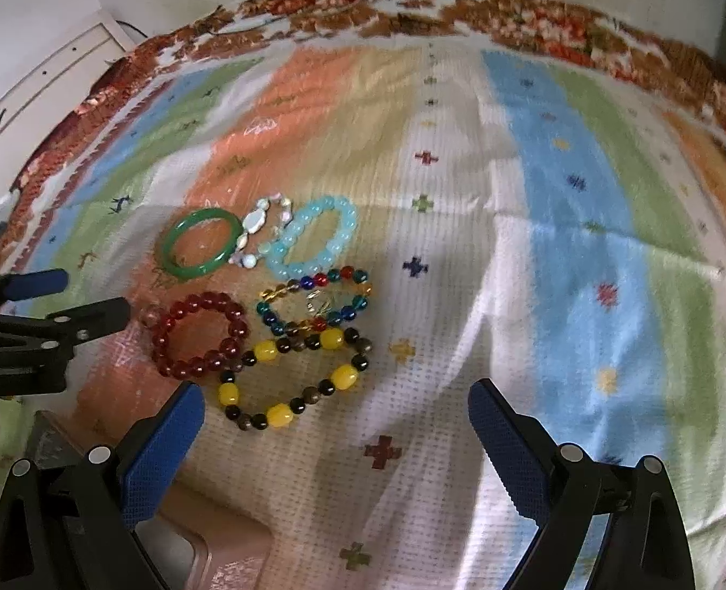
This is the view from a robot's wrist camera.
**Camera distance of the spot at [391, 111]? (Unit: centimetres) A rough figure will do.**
32 centimetres.

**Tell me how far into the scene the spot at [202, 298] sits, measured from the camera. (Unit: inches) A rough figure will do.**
9 inches.

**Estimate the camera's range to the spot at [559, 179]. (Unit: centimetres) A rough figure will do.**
24 centimetres.

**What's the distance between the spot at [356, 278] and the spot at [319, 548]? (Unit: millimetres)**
162 millimetres.

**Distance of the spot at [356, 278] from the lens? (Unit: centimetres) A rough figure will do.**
21 centimetres.

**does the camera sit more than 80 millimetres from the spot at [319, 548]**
Yes.

